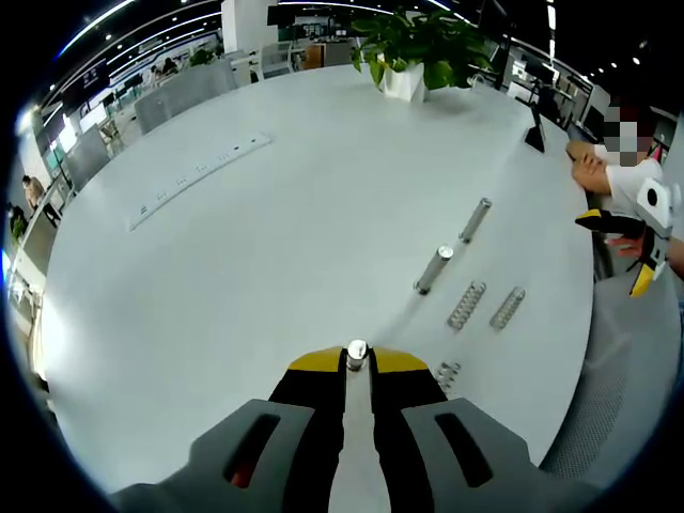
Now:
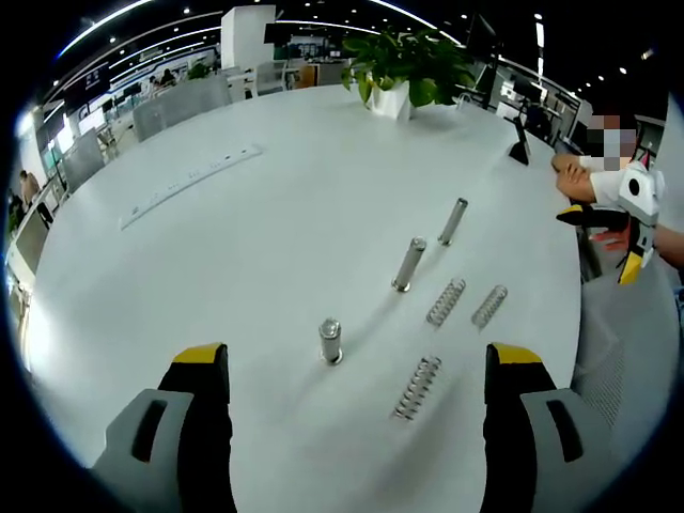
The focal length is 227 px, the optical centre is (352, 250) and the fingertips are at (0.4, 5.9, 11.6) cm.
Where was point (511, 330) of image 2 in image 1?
[526, 333]
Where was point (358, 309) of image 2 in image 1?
[381, 312]
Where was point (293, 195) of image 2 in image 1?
[307, 188]
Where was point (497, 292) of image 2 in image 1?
[515, 294]
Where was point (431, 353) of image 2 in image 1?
[451, 357]
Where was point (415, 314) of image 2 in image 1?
[436, 318]
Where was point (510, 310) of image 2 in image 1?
[527, 311]
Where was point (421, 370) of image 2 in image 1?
[441, 375]
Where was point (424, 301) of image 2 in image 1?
[446, 305]
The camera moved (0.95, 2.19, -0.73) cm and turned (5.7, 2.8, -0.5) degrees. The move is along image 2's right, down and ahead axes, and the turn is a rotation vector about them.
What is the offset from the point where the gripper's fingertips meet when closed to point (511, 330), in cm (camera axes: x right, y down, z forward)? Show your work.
In image 1: (526, 333)
Lens distortion: too large to triangulate
Depth ≈ 17.5 cm
Right of the camera ≈ 15.8 cm
Down from the camera ≈ 8.0 cm
Offset = (right, down, depth) - fingertips = (15.8, 8.0, 17.5) - (0.4, 5.9, 11.6) = (15.4, 2.1, 5.9) cm
Between the fingers? no
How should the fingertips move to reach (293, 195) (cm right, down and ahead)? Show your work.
In image 1: (307, 188)
Lens distortion: small
Without the rotation = (307, 188) rotated by (-5.7, -2.8, 0.5) degrees = (297, 211)
Parallax in y = 211 - 195 = 16 px
Pixels from centre = 211 - 250 = -39 px
Depth = (focal length · move down - pixels from centre · move ahead) / parallax = (227 · 2.19 - (-39) · (-0.73)) / 16 = (497.13 - 28.47) / 16 = 468.66 / 16 = 29.3 cm
Right of the camera ≈ -8.0 cm
Down from the camera ≈ -7.5 cm
Offset = (right, down, depth) - fingertips = (-8.0, -7.5, 29.3) - (0.4, 5.9, 11.6) = (-8.4, -13.4, 17.7) cm
Between the fingers? no
